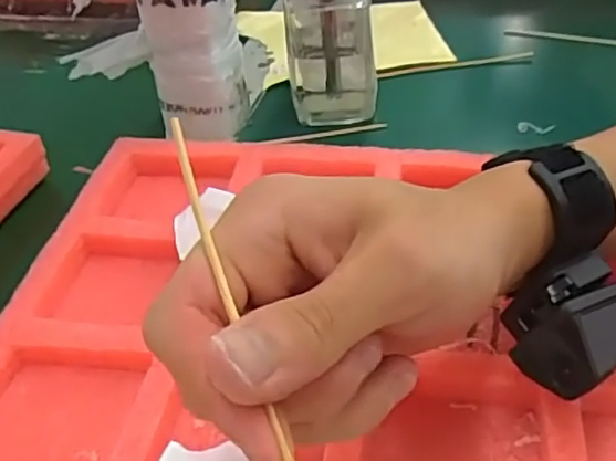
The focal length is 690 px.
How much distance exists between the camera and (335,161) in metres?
0.39

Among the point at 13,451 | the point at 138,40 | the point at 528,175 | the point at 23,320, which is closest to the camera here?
the point at 528,175

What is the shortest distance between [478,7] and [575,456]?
473 mm

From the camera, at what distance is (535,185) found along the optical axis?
0.24 m

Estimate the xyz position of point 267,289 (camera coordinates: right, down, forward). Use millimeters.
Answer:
(-11, 15, 189)

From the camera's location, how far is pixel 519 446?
0.27 metres

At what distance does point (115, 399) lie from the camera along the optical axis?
29.9cm

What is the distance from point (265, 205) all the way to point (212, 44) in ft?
0.83

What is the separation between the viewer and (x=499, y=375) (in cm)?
27.0

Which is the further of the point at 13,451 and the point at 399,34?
the point at 399,34

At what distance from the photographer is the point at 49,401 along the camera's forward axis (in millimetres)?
303

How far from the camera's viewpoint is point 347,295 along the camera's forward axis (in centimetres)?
17.6

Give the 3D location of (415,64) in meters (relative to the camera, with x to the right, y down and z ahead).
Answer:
(0.082, -0.127, 0.515)

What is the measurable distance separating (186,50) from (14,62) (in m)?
0.29

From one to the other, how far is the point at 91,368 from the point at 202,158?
141 mm

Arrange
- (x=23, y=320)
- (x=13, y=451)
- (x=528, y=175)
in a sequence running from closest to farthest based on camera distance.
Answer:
(x=528, y=175), (x=13, y=451), (x=23, y=320)

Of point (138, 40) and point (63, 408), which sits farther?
point (138, 40)

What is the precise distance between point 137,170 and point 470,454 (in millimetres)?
250

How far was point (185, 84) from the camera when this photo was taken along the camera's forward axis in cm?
43.7

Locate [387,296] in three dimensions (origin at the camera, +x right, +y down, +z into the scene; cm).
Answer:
(2.1, 1.7, 17.8)

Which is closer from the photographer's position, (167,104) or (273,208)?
(273,208)

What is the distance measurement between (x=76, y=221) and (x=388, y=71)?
26.0 centimetres

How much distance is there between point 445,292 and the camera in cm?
18.7
